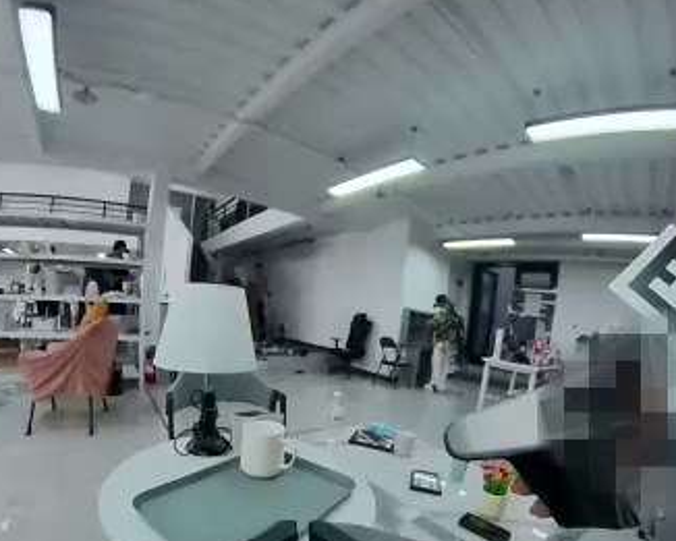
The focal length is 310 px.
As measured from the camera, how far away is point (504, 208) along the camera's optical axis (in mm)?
4593

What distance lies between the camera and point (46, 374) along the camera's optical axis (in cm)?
153.2

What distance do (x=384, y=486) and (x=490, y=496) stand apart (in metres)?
0.36

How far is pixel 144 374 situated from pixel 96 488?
2.11 metres

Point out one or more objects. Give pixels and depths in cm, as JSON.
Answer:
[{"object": "cup", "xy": [264, 448], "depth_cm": 47.3}]

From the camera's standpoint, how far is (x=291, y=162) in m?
4.02

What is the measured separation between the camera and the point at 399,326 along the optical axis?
5081 mm

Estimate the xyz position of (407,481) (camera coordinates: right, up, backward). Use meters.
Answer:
(0.273, -0.738, -0.943)

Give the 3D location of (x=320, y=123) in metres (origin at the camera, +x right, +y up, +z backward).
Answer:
(-0.151, 1.471, -3.175)

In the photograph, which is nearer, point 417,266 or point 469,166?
point 469,166

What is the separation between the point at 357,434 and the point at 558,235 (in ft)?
16.74

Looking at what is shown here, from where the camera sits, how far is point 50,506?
0.82m

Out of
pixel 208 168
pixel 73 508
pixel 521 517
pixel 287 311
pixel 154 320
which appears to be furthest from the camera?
pixel 287 311

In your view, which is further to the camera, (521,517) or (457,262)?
(457,262)

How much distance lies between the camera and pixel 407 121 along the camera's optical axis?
302.4 centimetres

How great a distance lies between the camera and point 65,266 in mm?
2684

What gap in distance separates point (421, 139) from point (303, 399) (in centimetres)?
311.3

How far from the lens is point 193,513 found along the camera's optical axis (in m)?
0.33
